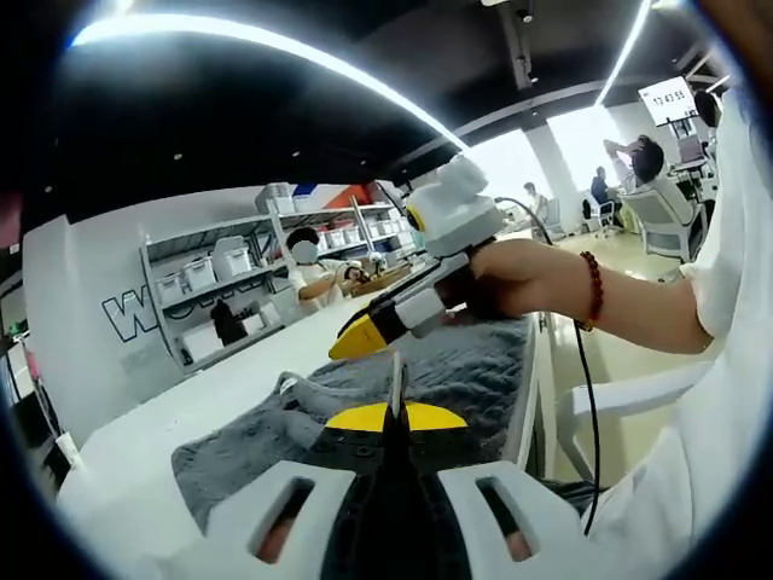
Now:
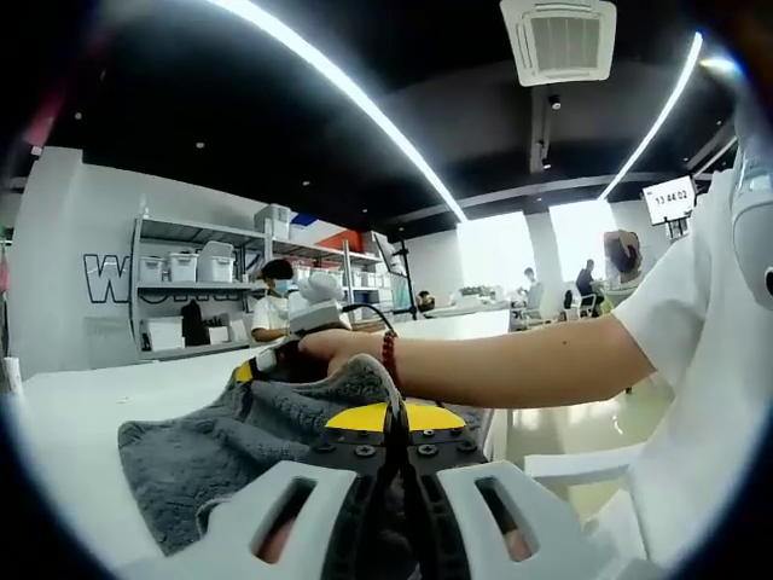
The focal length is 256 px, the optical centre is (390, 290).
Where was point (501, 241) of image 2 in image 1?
[507, 161]
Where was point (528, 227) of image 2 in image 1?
[530, 143]
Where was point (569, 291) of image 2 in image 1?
[586, 201]
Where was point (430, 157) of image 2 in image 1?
[415, 96]
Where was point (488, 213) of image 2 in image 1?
[487, 136]
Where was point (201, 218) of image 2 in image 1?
[202, 221]
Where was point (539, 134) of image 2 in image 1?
[518, 51]
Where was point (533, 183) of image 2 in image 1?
[524, 98]
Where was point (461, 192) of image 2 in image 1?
[455, 122]
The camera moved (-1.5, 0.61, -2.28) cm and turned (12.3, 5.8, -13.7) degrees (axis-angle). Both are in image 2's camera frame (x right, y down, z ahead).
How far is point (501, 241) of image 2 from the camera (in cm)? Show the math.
Same point in image 1: (507, 161)
Lens distortion: too large to triangulate
Depth by eye ≈ 522.3 cm
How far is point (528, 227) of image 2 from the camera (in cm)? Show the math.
Same point in image 1: (530, 143)
Lens distortion: too large to triangulate
Depth by eye ≈ 501.5 cm
